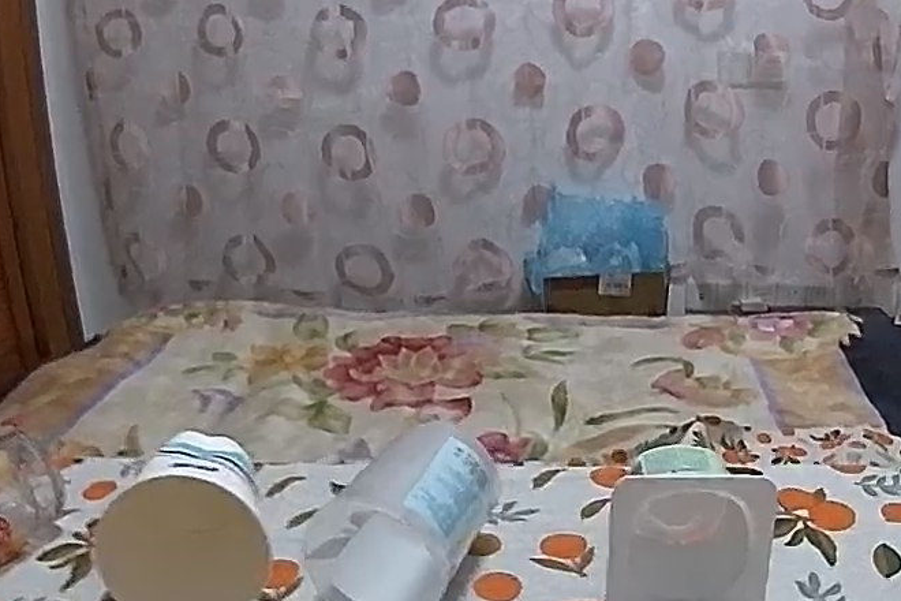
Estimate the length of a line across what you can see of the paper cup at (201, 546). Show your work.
Actual span ≈ 6.8 cm
Edge pixels: (132, 481), (255, 597)
Span in pixels = √((255 - 132)² + (597 - 481)²) = 169 px
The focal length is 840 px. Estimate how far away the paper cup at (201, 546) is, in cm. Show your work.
Distance = focal length · actual span / span in pixels = 840 · 6.8 / 169 = 33.8 cm
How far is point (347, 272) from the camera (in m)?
2.296
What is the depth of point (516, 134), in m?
2.074
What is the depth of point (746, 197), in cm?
196.7
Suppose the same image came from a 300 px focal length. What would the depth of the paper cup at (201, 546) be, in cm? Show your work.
Distance = focal length · actual span / span in pixels = 300 · 6.8 / 169 = 12.1 cm
